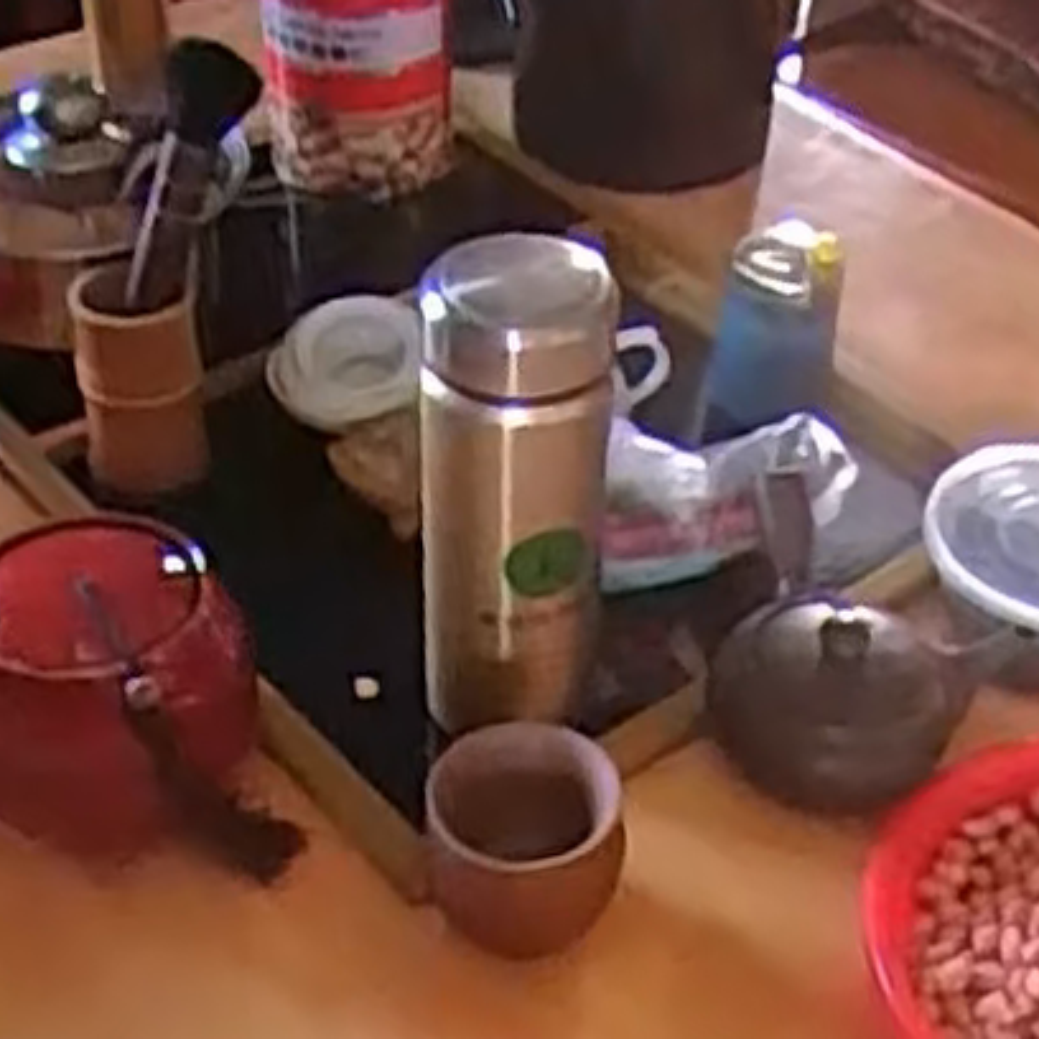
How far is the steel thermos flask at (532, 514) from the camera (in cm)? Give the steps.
Edge pixels: (519, 232), (519, 720)
Actual size: about 17.7 cm
Size in pixels = 720 - 232 = 488 px
Focal length: about 1820 px
Distance = focal length * actual size / size in pixels = 1820 * 17.7 / 488 = 66.0 cm
